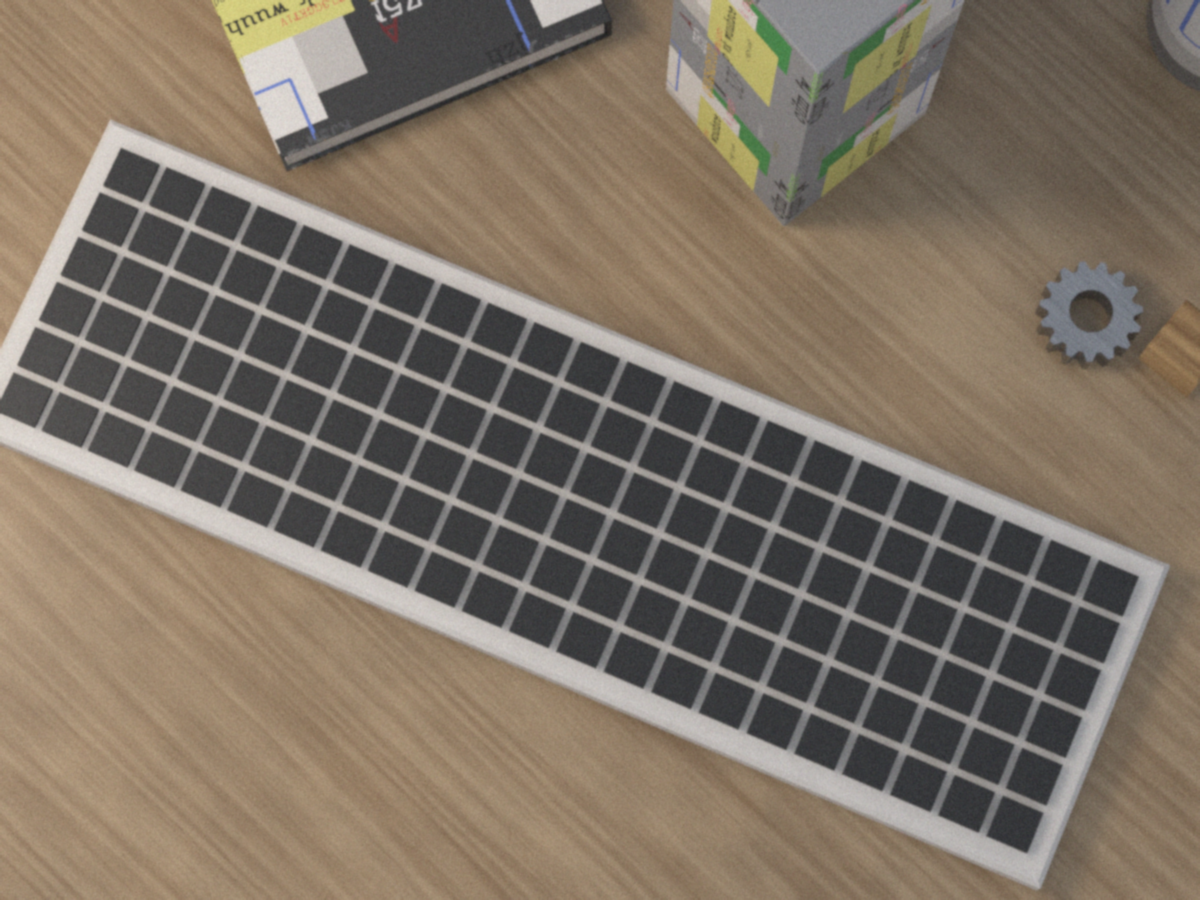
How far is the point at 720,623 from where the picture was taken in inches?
47.89

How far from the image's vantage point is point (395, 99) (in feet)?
4.109

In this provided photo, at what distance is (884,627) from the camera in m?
1.220

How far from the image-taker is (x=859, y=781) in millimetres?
1206

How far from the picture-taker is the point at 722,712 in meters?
1.210

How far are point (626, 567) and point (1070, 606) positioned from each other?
16.5cm

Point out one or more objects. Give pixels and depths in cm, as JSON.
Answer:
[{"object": "keyboard", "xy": [575, 503], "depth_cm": 122.5}]

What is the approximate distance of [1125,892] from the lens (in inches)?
47.83

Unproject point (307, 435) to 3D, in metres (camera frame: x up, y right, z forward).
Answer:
(0.005, -0.109, 1.233)

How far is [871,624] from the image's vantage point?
122.0 cm

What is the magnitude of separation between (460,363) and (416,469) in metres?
0.043

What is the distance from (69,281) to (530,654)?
0.736 ft

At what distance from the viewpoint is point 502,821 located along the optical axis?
1.219 metres

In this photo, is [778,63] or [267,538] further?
[267,538]

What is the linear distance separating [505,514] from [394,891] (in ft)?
0.474

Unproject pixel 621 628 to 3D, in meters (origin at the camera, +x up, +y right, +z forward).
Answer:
(-0.066, 0.008, 1.219)

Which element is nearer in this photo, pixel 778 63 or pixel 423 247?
pixel 778 63
